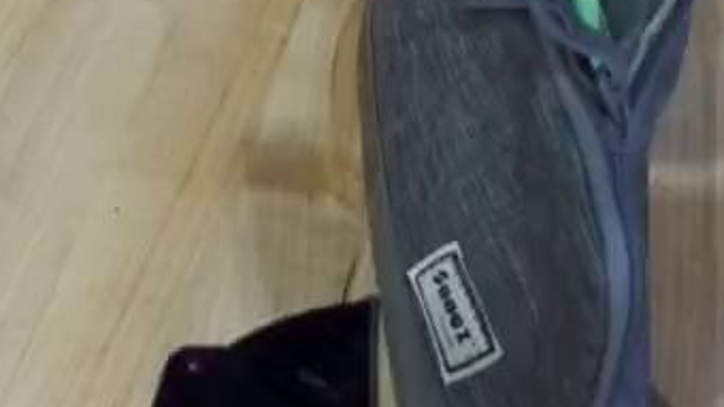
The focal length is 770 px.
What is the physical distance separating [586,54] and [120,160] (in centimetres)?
16.6

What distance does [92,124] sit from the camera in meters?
0.286

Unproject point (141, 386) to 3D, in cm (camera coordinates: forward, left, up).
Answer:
(24.1, 6.9, -5.7)

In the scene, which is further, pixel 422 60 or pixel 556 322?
pixel 422 60

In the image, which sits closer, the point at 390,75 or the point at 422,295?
the point at 422,295

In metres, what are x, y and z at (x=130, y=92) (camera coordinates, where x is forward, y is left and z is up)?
(0.295, 0.086, 0.041)

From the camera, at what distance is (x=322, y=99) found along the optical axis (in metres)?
0.307

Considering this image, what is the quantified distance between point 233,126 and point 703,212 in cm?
18.8

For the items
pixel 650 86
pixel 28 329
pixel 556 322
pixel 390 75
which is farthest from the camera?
pixel 390 75

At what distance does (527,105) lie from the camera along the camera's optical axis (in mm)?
209

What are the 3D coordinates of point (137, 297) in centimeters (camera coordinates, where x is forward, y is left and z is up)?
(25.6, 7.4, -3.1)

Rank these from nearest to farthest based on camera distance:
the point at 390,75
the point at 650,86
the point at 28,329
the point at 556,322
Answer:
the point at 556,322 < the point at 650,86 < the point at 28,329 < the point at 390,75

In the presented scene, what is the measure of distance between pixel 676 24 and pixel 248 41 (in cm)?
16.2

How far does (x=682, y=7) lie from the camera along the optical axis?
0.233 metres

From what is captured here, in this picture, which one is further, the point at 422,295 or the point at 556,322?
the point at 422,295

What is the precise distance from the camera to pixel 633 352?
0.194m

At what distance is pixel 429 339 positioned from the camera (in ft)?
0.763

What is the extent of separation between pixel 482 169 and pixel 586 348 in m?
0.059

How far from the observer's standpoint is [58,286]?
9.99 inches

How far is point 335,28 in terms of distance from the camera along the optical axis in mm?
325

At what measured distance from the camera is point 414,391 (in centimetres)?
24.0

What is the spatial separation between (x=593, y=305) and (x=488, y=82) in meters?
0.070

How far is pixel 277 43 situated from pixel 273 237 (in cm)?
8.7
